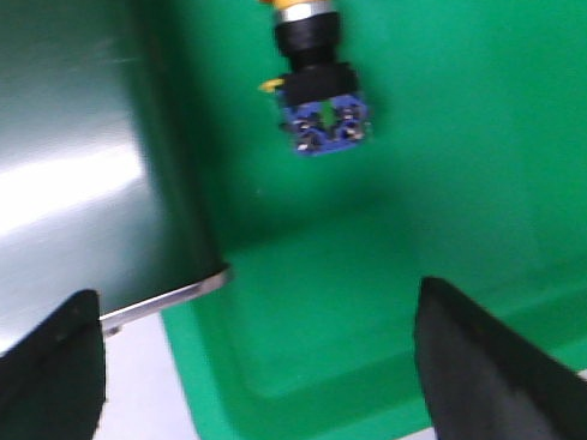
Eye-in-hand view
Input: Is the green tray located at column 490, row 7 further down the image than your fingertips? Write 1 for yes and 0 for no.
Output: 0
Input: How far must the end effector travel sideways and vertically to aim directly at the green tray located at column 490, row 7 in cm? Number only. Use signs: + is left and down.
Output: [-10.7, -4.3]
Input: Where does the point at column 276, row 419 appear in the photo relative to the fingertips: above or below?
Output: below
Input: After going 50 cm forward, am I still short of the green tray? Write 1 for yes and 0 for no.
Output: 0
